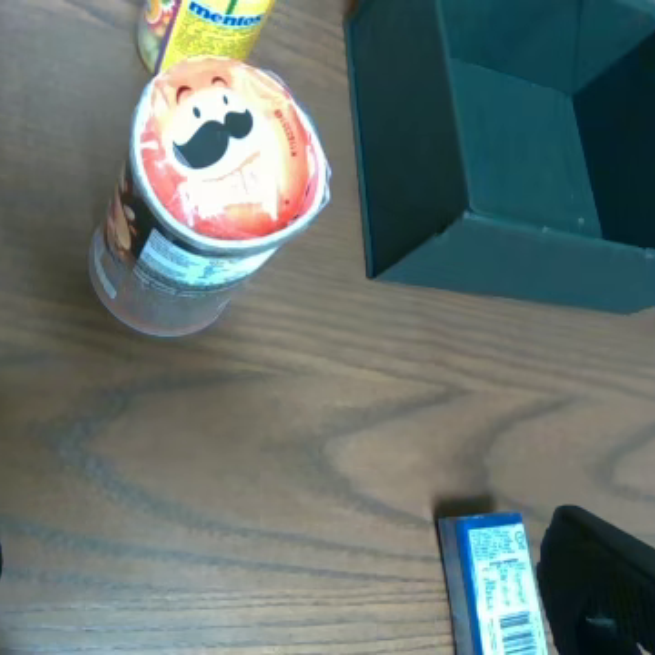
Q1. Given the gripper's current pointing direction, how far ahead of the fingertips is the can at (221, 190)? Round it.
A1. 5 inches.

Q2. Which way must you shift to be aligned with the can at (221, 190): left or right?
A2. Left.

